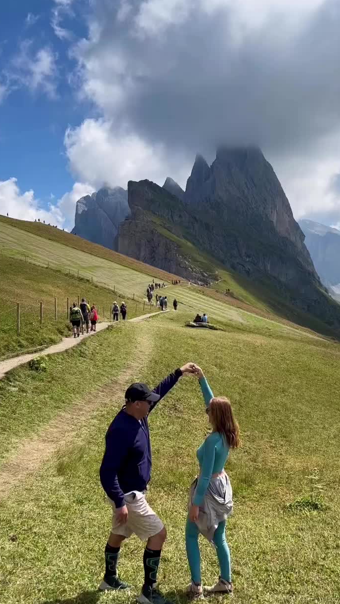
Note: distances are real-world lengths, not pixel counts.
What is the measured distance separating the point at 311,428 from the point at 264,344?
721 inches

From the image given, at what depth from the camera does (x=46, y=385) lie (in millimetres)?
20001

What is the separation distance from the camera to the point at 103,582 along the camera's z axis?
6.65 metres

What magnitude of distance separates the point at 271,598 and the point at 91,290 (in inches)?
2146

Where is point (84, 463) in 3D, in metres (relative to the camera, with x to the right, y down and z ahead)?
(-3.14, 5.95, 13.36)

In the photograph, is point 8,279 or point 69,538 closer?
point 69,538

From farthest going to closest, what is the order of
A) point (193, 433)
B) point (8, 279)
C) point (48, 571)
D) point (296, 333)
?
point (296, 333), point (8, 279), point (193, 433), point (48, 571)

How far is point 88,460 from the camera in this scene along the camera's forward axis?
13.7 m

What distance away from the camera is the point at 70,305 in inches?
1745

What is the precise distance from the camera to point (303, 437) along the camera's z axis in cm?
2051

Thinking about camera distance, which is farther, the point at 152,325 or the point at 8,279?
the point at 8,279

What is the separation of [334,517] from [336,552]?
96.0 inches

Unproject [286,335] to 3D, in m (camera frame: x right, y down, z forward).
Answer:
(18.20, 5.29, 57.04)

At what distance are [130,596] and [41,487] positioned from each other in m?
5.96

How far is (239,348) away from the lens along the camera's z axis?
35775mm

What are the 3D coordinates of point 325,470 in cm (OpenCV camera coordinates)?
(665, 720, 1551)

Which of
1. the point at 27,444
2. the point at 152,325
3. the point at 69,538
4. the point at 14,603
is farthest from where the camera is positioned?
the point at 152,325

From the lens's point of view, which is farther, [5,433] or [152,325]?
[152,325]

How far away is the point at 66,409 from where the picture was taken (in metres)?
18.7

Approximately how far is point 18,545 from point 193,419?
1318cm

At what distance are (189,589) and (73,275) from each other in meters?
65.1

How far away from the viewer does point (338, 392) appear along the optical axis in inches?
1145

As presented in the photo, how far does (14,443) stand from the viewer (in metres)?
14.3
